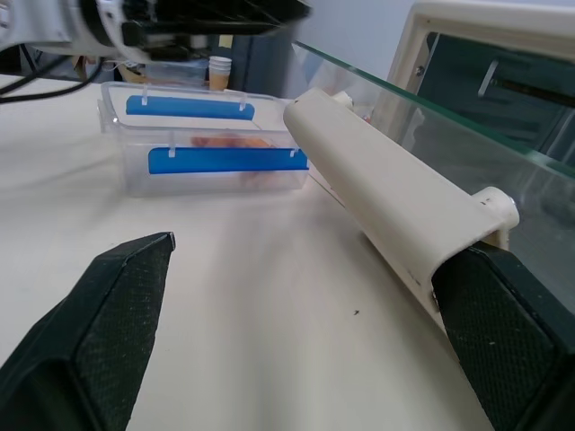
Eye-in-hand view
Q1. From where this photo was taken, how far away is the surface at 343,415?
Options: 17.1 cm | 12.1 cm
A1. 17.1 cm

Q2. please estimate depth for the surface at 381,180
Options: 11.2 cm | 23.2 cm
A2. 11.2 cm

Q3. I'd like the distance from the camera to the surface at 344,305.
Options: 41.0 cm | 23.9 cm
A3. 23.9 cm

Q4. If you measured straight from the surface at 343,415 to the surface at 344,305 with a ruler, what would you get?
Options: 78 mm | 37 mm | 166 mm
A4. 78 mm

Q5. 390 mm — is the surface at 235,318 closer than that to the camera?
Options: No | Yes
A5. Yes

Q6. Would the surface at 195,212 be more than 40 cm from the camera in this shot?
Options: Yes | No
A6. No

